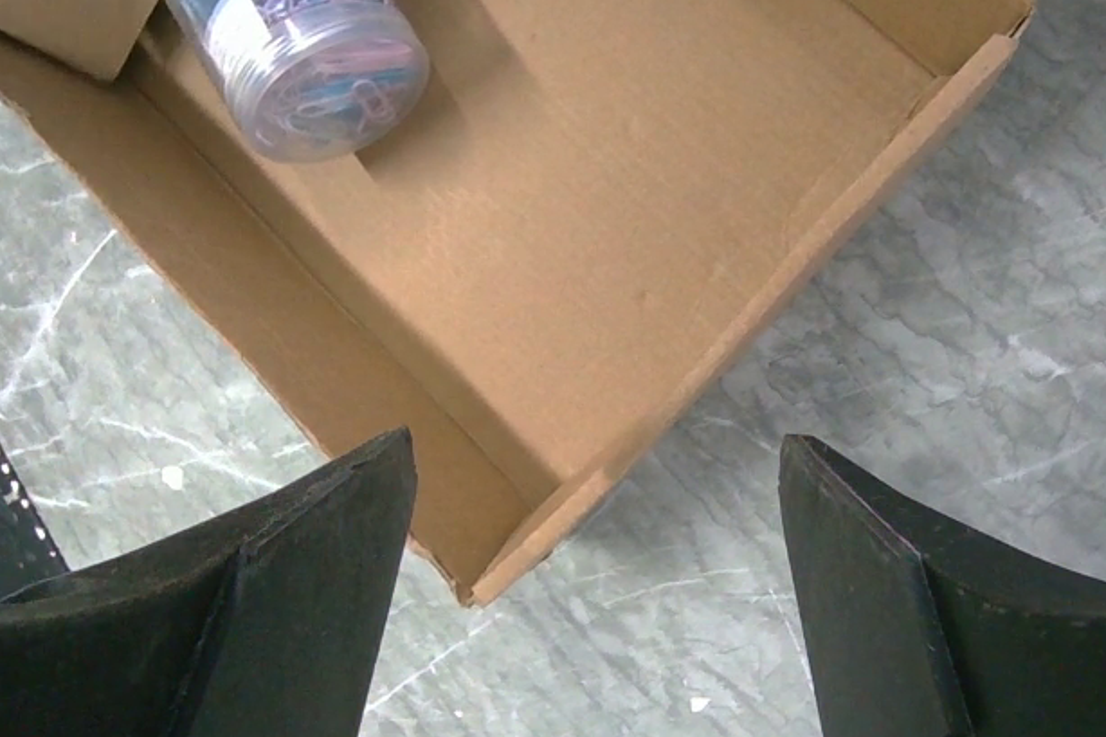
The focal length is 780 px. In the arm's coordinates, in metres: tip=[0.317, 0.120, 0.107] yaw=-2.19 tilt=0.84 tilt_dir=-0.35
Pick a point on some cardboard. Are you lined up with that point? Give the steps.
Cardboard: at (492, 283)
Going straight down, the gripper lands at: (647, 425)
Offset right in the image ~ -0.067 m
Offset up in the image ~ 0.034 m
Image right, in the arm's axes = (cos(yaw), sin(yaw)) = (cos(-2.19), sin(-2.19)) = (-0.580, -0.814)
Image up, in the arm's axes = (-sin(yaw), cos(yaw)) = (0.814, -0.580)
Move = offset right * image right + offset up * image up = -0.067 * (-0.580, -0.814) + 0.034 * (0.814, -0.580) = (0.067, 0.035) m
Goal = tip + move = (0.317, 0.120) + (0.067, 0.035) = (0.384, 0.155) m
Distance to move = sqrt(0.067**2 + 0.035**2) = 0.076 m
Lined up (within 0.02 m)? 0.076 >= 0.02, so no
